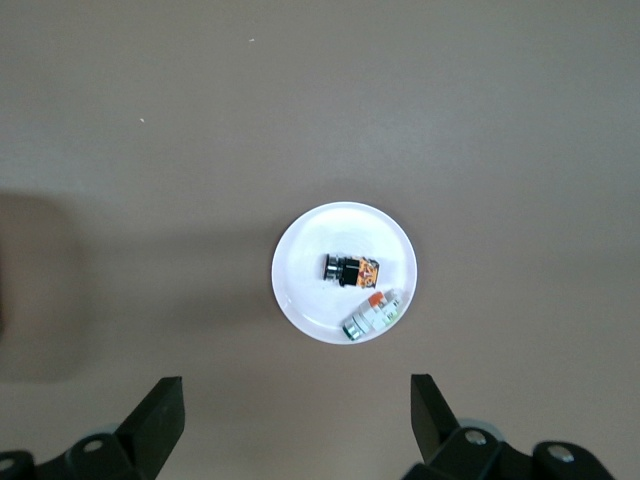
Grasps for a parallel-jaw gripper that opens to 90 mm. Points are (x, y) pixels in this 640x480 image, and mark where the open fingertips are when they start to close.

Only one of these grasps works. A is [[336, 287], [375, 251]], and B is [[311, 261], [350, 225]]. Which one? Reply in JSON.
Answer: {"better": "A", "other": "slips"}

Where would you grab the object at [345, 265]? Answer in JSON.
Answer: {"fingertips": [[348, 290], [352, 248]]}

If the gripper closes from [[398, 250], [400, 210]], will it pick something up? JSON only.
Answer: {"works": false, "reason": "slips"}

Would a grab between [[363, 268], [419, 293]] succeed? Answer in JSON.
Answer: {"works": false, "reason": "blocked"}

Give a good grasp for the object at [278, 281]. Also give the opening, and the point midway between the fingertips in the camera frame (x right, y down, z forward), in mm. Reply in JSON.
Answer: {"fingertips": [[349, 293], [380, 346]], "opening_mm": 85, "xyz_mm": [57, 104, 513]}

